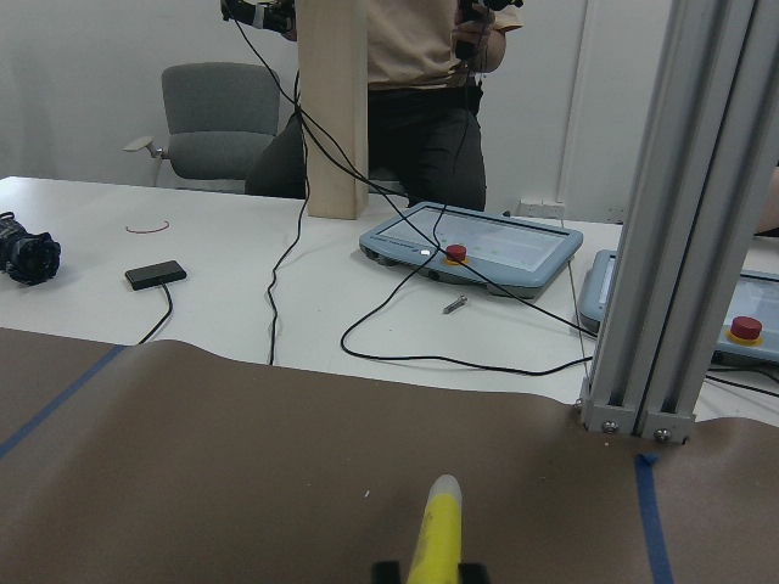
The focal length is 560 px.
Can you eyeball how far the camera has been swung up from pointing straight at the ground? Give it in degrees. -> roughly 60 degrees
